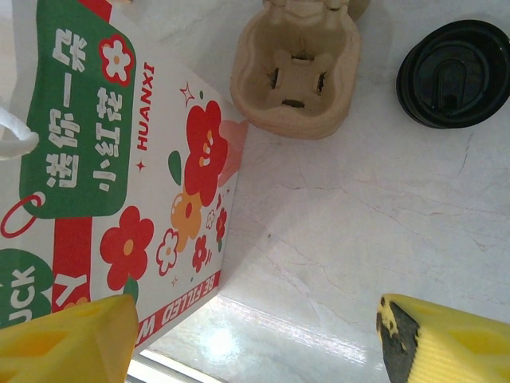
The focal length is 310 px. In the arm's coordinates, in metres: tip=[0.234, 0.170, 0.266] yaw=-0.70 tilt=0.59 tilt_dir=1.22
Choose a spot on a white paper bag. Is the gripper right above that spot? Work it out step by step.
White paper bag: pixel (119, 159)
Where the gripper would land: (308, 245)
Error right in the picture ≈ -0.086 m
Error up in the picture ≈ 0.060 m
Picture right, in the arm's axes = (cos(yaw), sin(yaw)) = (cos(-0.70), sin(-0.70)) = (0.765, -0.644)
Picture up, in the arm's axes = (-sin(yaw), cos(yaw)) = (0.644, 0.765)
Move = error right · picture right + error up · picture up = -0.086 · (0.765, -0.644) + 0.060 · (0.644, 0.765) = (-0.027, 0.101) m
Goal = tip + move = (0.234, 0.170) + (-0.027, 0.101) = (0.207, 0.271) m
Length of the move = √((-0.027)² + 0.101²) = 0.105 m
Lined up (within 0.02 m)? 0.105 ≥ 0.02, so no
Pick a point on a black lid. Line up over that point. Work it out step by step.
Black lid: pixel (455, 73)
Where the gripper would land: (308, 245)
Error right in the picture ≈ 0.142 m
Error up in the picture ≈ 0.160 m
Picture right, in the arm's axes = (cos(yaw), sin(yaw)) = (cos(-0.70), sin(-0.70)) = (0.765, -0.644)
Picture up, in the arm's axes = (-sin(yaw), cos(yaw)) = (0.644, 0.765)
Move = error right · picture right + error up · picture up = 0.142 · (0.765, -0.644) + 0.160 · (0.644, 0.765) = (0.212, 0.031) m
Goal = tip + move = (0.234, 0.170) + (0.212, 0.031) = (0.446, 0.201) m
Length of the move = √(0.212² + 0.031²) = 0.214 m
Lined up already (within 0.02 m)? 0.214 ≥ 0.02, so no
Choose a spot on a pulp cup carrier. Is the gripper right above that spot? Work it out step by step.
Pulp cup carrier: pixel (295, 73)
Where the gripper would land: (308, 245)
Error right in the picture ≈ -0.004 m
Error up in the picture ≈ 0.171 m
Picture right, in the arm's axes = (cos(yaw), sin(yaw)) = (cos(-0.70), sin(-0.70)) = (0.765, -0.644)
Picture up, in the arm's axes = (-sin(yaw), cos(yaw)) = (0.644, 0.765)
Move = error right · picture right + error up · picture up = -0.004 · (0.765, -0.644) + 0.171 · (0.644, 0.765) = (0.107, 0.133) m
Goal = tip + move = (0.234, 0.170) + (0.107, 0.133) = (0.341, 0.303) m
Length of the move = √(0.107² + 0.133²) = 0.171 m
Lined up (within 0.02 m)? 0.171 ≥ 0.02, so no
